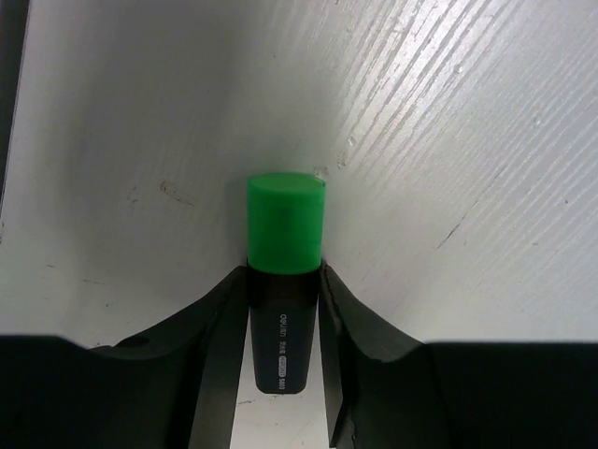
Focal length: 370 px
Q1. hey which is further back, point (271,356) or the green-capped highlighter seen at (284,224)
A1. Point (271,356).

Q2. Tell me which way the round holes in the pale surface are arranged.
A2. The pale surface has no visible round holes; it shows scuffs and faint diagonal lines.

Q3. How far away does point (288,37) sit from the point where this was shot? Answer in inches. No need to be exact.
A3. 4 in.

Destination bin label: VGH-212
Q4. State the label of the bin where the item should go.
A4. VGH-212

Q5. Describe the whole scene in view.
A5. A black gripper reaches in from the bottom of the view, with its two fingers on either side of a pen-like object that is green at one end and black at the other. Behind it is a pale, scuffed surface with faint diagonal lines toward the upper right. A dark strip runs along the upper left edge.

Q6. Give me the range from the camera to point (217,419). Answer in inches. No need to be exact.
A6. 3 in.

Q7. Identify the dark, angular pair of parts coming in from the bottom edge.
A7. They are the two fingers of a gripper.

